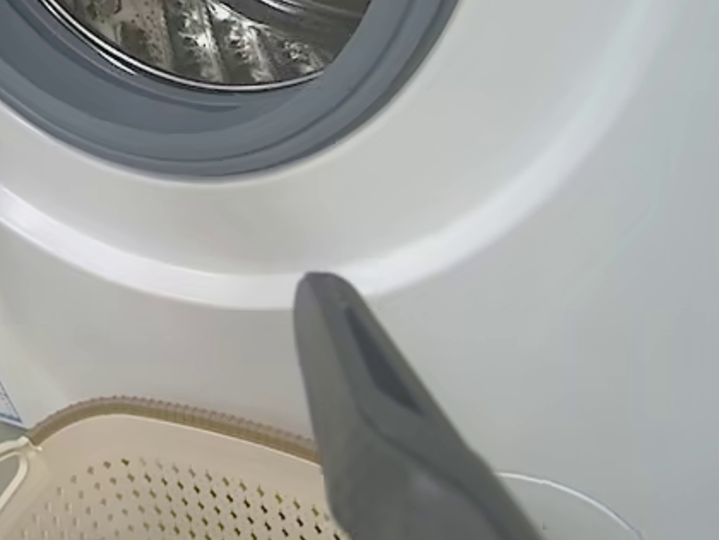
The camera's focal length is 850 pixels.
Comparing how far the point at 207,374 and the point at 509,376 are from the camera, the farther is the point at 207,374.
The vector from the point at 24,156 to the point at 694,475 has a length of 39.8cm.
Relative to the camera, the point at 130,168 sits at a depth of 48.4cm.
Comparing the point at 19,376 with the point at 228,170, the object at greater depth is the point at 19,376.
From the viewpoint of this photo, the point at 24,156 is 50.4cm away.
A string stretched from the point at 130,168 to the point at 207,374 would measure 14.5cm.
